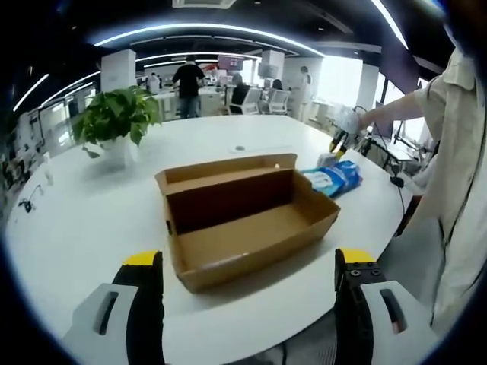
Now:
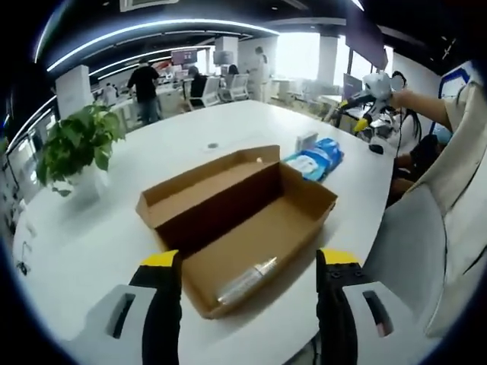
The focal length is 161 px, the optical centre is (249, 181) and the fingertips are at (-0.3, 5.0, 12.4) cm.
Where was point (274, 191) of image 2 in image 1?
[284, 197]
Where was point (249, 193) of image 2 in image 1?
[259, 191]
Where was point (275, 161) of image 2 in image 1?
[290, 168]
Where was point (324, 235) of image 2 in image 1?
[322, 247]
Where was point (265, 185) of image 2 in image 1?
[277, 188]
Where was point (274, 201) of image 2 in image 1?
[282, 205]
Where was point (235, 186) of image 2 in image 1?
[247, 180]
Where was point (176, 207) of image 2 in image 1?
[191, 185]
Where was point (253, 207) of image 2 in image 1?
[261, 205]
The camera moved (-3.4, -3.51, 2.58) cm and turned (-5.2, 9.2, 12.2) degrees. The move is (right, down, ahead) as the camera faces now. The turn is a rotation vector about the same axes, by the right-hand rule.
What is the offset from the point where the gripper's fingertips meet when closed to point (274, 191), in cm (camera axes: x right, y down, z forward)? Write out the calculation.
Same point in image 1: (284, 197)
Lens distortion: small
With the camera's turn undone = (284, 197) rotated by (5.2, -9.2, -12.2) degrees = (259, 177)
Parallax in x = 259 - 274 = -15 px
Pixels from centre = 259 - 249 = 10 px
Depth = (focal length * move right - pixels from centre * move ahead) / parallax = (161 * (-3.4) - 10 * 2.58) / (-15) = (-547.4 - 25.8) / (-15) = -573.2 / (-15) = 38.2 cm
Right of the camera = (x - centre x) * depth / focal length = (274 - 249) * 38.2 / 161 = 5.9 cm
Down from the camera = (y - centre y) * depth / focal length = (191 - 181) * 38.2 / 161 = 2.4 cm
Offset = (right, down, depth) - fingertips = (5.9, 2.4, 38.2) - (-0.3, 5.0, 12.4) = (6.2, -2.6, 25.8) cm
Between the fingers? no
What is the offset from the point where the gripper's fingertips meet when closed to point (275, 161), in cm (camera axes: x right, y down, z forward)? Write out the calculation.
Same point in image 1: (290, 168)
Lens distortion: small
With the camera's turn undone = (290, 168) rotated by (5.2, -9.2, -12.2) degrees = (259, 148)
Parallax in x = 259 - 275 = -16 px
Pixels from centre = 259 - 249 = 10 px
Depth = (focal length * move right - pixels from centre * move ahead) / parallax = (161 * (-3.4) - 10 * 2.58) / (-16) = (-547.4 - 25.8) / (-16) = -573.2 / (-16) = 35.8 cm
Right of the camera: about 6.0 cm
Down from the camera: about -4.4 cm
Offset = (right, down, depth) - fingertips = (6.0, -4.4, 35.8) - (-0.3, 5.0, 12.4) = (6.3, -9.4, 23.4) cm
Between the fingers? no
